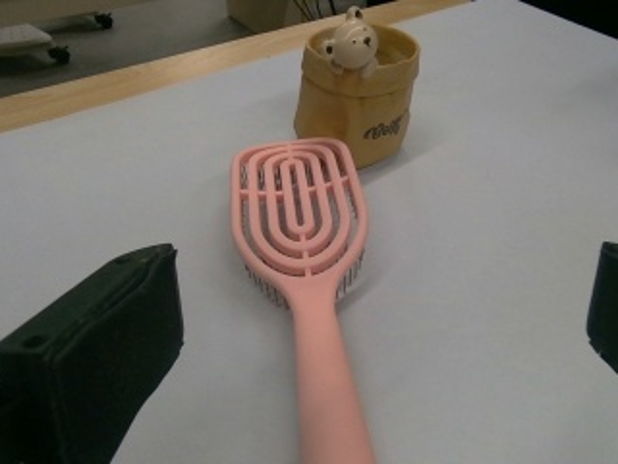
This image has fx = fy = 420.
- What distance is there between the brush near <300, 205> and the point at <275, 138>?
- I'd say 4.4 in.
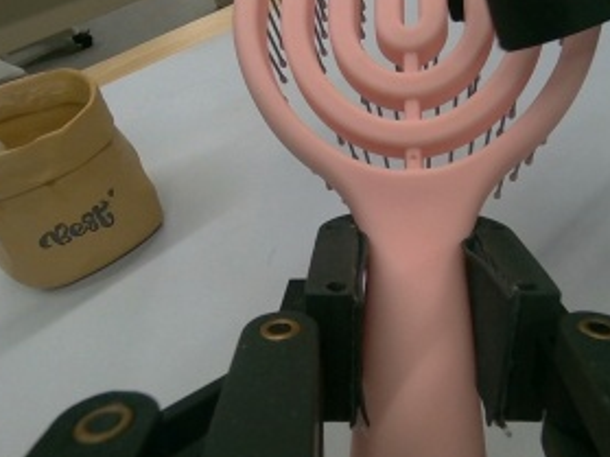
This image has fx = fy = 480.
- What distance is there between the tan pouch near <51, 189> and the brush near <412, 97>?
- I'd say 7.4 in.
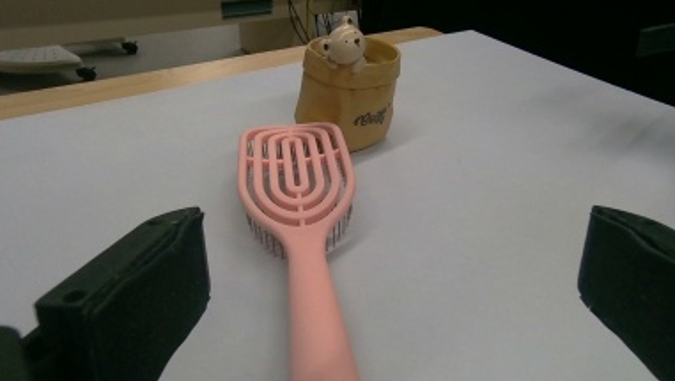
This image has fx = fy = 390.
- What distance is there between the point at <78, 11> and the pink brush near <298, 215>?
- I'd say 54.0 in.
